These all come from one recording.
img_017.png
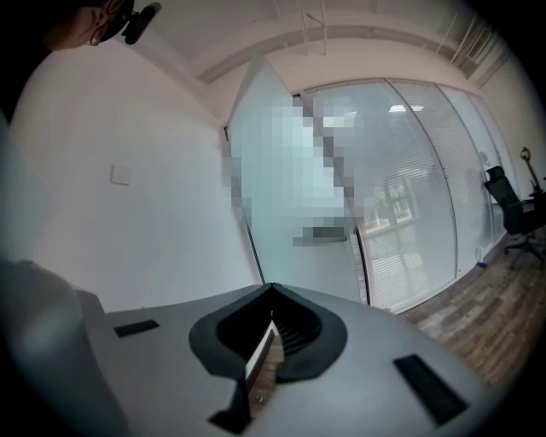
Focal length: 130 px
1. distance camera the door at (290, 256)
73.9 cm
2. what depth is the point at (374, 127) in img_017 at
84.3 cm
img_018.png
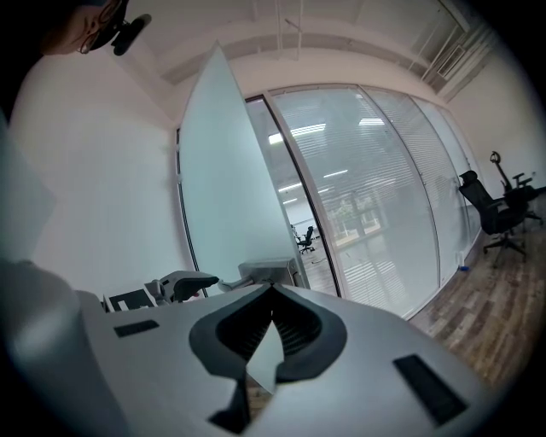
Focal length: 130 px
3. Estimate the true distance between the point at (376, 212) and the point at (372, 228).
12.6 cm
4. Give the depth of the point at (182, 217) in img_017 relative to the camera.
63.7 cm
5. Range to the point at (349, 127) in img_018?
86.5 cm
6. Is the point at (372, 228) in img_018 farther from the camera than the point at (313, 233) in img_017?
Yep
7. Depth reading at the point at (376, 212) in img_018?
78.2 cm
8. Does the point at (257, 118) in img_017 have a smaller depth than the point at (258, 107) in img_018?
Yep
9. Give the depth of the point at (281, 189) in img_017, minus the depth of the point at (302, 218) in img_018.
-13.1 cm
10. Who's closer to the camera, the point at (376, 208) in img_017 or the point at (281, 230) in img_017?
The point at (281, 230) in img_017
